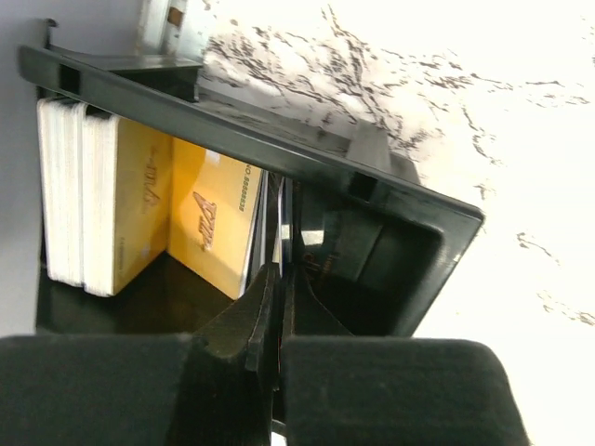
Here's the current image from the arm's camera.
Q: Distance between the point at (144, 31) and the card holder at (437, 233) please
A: Approximately 18.7 cm
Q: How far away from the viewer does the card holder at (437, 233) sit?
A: Approximately 10.4 cm
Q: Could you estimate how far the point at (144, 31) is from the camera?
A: Approximately 19.4 cm
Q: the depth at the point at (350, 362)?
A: Approximately 3.2 cm
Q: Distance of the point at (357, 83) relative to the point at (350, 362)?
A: Approximately 15.2 cm
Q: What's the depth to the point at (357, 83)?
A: Approximately 16.2 cm
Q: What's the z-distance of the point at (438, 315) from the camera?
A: Approximately 20.6 cm
